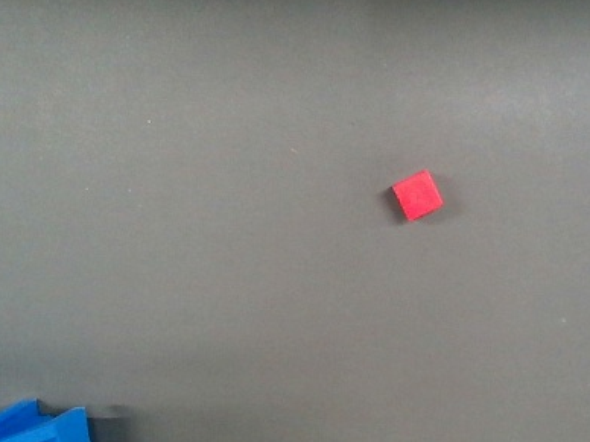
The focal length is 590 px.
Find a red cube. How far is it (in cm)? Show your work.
Location: (417, 193)
Edge pixels: (409, 176), (426, 214)
Size in pixels = √((426 - 409)² + (214 - 176)²) = 42 px
Actual size ≈ 3.8 cm
Depth = focal length × actual size / size in pixels = 590 × 3.8 / 42 = 53.4 cm
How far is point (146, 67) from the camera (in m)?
0.558
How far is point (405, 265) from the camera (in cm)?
58.8
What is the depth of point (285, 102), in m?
0.560
